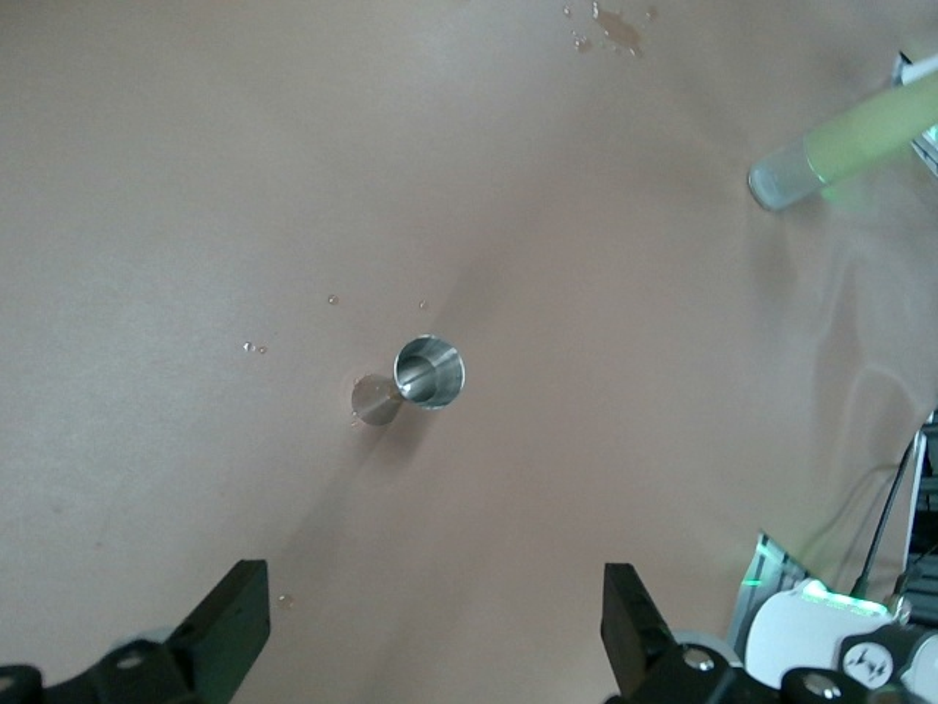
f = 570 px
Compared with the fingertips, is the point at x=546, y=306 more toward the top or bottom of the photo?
Top.
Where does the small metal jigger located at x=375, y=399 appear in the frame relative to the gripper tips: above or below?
Above.
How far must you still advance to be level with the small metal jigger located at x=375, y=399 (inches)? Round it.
~12 in.
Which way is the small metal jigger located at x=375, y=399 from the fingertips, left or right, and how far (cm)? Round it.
Left by 7 cm.
